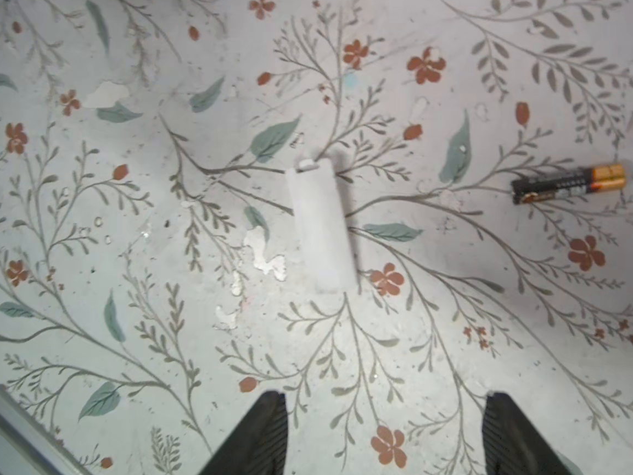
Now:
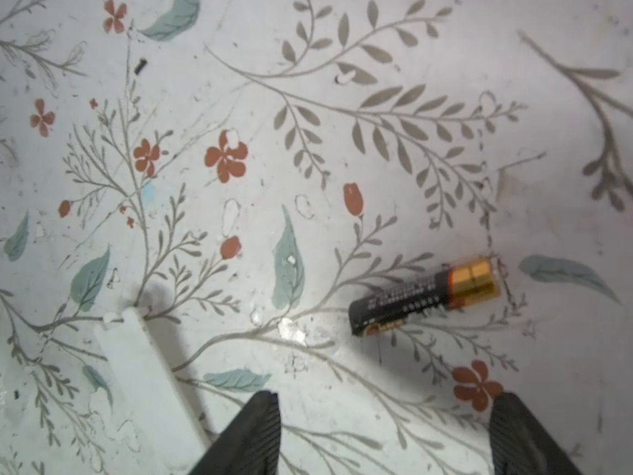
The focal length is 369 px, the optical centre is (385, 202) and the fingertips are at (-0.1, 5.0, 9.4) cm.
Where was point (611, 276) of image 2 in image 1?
out of view
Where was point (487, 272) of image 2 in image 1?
[622, 171]
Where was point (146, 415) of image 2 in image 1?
[313, 246]
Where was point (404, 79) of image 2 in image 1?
[579, 41]
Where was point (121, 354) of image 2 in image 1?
[307, 193]
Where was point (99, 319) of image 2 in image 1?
[273, 170]
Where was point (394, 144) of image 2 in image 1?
[562, 82]
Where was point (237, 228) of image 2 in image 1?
[422, 119]
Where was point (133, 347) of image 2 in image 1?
[320, 188]
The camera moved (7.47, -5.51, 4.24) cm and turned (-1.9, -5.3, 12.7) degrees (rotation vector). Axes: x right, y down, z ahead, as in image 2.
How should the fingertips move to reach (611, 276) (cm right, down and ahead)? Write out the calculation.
Same point in image 1: out of view, so can't triangulate
Estimated depth ≈ 9.4 cm
Right of the camera = (x - centre x) × depth / focal length = (611 - 385) × 9.4 / 369 = 5.8 cm
Down from the camera = (y - centre y) × depth / focal length = (276 - 202) × 9.4 / 369 = 1.9 cm
Offset = (right, down, depth) - fingertips = (5.8, 1.9, 9.4) - (-0.1, 5.0, 9.4) = (5.9, -3.1, 0.0) cm
Would closing now pinch that exact spot? no
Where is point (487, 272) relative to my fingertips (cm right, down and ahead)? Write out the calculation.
Same point in image 1: (622, 171)
Lens distortion: small
With the camera's turn undone = (622, 171) rotated by (1.9, 5.3, -12.7) degrees = (659, 97)
Shift in y = 97 - 272 = -175 px
Pixels from centre = 97 - 202 = -105 px
Depth = (focal length × move down - pixels from centre × move ahead) / shift = (369 × (-5.51) - (-105) × 4.24) / (-175) = (-2033.19 - (-445.2)) / (-175) = -1587.99 / (-175) = 9.1 cm
Right of the camera = (x - centre x) × depth / focal length = (487 - 385) × 9.1 / 369 = 2.5 cm
Down from the camera = (y - centre y) × depth / focal length = (272 - 202) × 9.1 / 369 = 1.7 cm
Offset = (right, down, depth) - fingertips = (2.5, 1.7, 9.1) - (-0.1, 5.0, 9.4) = (2.6, -3.3, -0.3) cm
Would closing now pinch that exact spot? no
